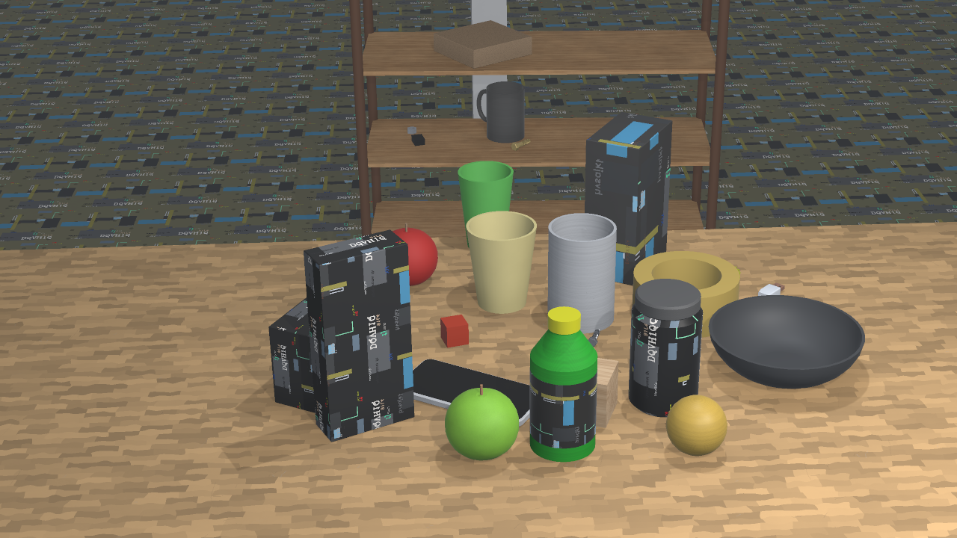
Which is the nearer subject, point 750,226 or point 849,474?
point 849,474

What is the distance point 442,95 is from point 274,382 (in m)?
3.358

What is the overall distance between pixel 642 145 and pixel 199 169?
2.790m

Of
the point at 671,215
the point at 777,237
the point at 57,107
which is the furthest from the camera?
the point at 57,107

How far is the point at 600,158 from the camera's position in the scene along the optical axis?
167.4 centimetres

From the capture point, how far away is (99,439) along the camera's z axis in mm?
1449

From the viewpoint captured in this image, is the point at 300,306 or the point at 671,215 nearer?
the point at 300,306

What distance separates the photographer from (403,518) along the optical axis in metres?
1.329

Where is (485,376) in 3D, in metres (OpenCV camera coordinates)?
(0.007, 0.109, 1.530)

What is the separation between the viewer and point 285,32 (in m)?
5.391

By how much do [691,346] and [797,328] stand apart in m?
0.205

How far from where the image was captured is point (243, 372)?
1.560 m

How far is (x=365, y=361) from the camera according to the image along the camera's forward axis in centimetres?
142.1

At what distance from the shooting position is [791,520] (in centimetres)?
131.8

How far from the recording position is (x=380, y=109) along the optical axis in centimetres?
467.8

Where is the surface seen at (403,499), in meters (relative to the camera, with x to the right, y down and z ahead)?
(-0.068, 0.207, 1.354)

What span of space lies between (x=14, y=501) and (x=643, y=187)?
747mm
